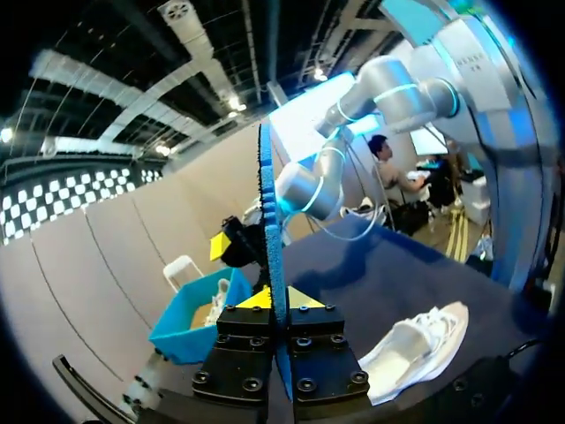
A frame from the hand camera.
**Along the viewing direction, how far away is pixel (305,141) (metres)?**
1.87 metres

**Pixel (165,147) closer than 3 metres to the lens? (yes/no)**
No

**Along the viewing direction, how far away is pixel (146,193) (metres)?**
2.05 metres

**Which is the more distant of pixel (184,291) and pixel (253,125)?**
Pixel (253,125)

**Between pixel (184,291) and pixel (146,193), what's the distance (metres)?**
2.02 metres

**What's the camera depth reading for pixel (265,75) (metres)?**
4.82 metres

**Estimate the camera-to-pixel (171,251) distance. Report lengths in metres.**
2.22 metres

